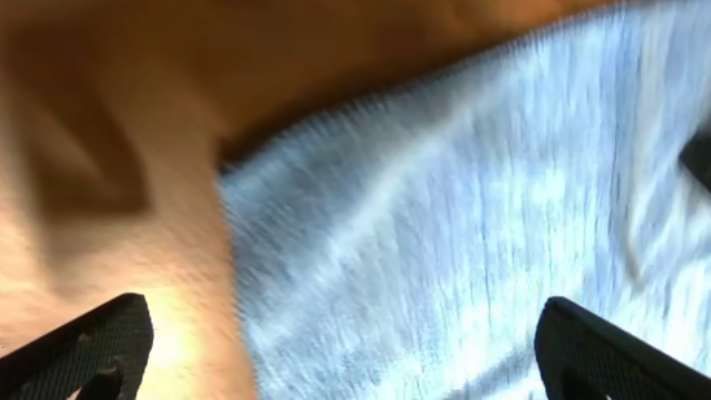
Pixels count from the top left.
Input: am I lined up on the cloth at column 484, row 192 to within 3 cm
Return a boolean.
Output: false
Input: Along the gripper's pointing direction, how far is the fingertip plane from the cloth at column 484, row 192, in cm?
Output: 7.3 cm
